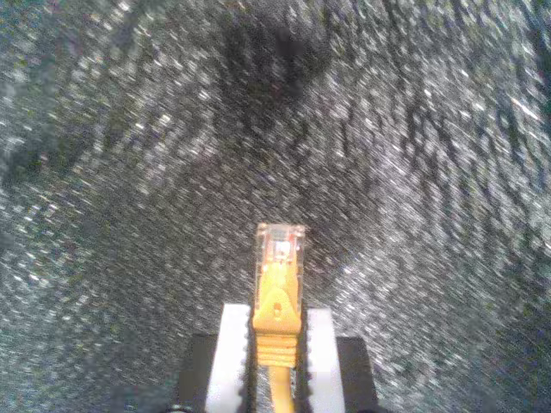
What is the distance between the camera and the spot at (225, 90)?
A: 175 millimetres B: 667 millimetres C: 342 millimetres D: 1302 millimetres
C: 342 millimetres
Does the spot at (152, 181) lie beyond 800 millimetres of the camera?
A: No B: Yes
A: No
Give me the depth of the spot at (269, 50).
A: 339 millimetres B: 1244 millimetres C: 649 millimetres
A: 339 millimetres
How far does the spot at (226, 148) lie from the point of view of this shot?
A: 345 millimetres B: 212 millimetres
A: 345 millimetres
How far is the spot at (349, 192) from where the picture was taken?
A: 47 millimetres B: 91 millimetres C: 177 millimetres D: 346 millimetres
D: 346 millimetres
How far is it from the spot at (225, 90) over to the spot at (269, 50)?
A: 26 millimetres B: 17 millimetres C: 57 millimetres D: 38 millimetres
D: 38 millimetres
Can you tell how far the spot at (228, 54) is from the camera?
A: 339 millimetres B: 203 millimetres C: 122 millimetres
A: 339 millimetres
